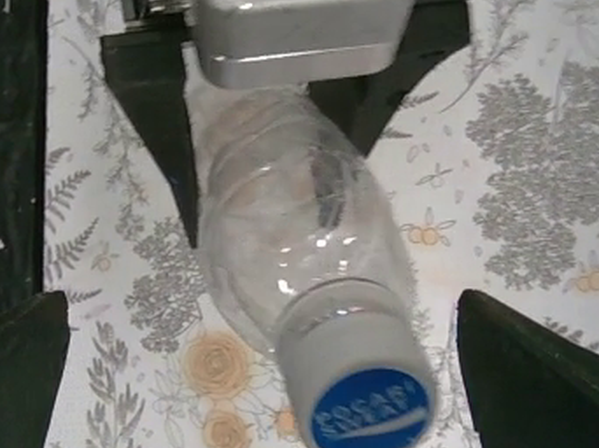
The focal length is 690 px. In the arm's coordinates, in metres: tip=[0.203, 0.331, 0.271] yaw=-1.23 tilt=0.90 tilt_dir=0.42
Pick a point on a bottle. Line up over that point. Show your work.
Bottle: pixel (303, 251)
Going straight down, the gripper lands at: (268, 300)
Gap right in the image ≈ 0.008 m
Gap up in the image ≈ 0.012 m
Image right, in the arm's axes = (cos(yaw), sin(yaw)) = (cos(-1.23), sin(-1.23)) = (0.334, -0.942)
Image up, in the arm's axes = (-sin(yaw), cos(yaw)) = (0.942, 0.334)
Move = gap right × image right + gap up × image up = 0.008 × (0.334, -0.942) + 0.012 × (0.942, 0.334) = (0.014, -0.004) m
Goal = tip + move = (0.203, 0.331) + (0.014, -0.004) = (0.217, 0.327) m
Length of the move = √(0.014² + (-0.004)²) = 0.015 m
Already lined up (within 0.02 m)? 0.015 < 0.02, so yes
